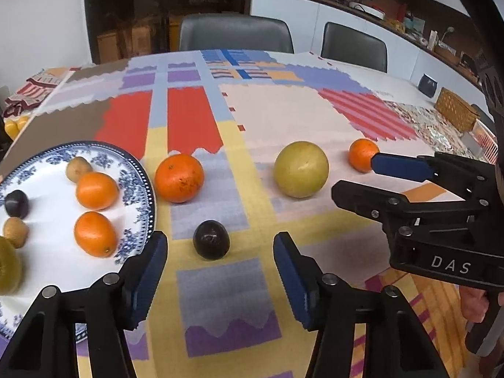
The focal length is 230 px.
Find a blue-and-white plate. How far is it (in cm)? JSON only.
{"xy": [53, 259], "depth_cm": 13.4}
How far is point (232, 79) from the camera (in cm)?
38.5
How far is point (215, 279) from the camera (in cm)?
14.3
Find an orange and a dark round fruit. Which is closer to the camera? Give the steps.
Orange: at (179, 180), depth ≈ 16.7 cm
Dark round fruit: at (211, 241), depth ≈ 14.3 cm
Compare the depths: 14.3 < 16.7
Closer: dark round fruit
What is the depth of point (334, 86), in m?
0.42
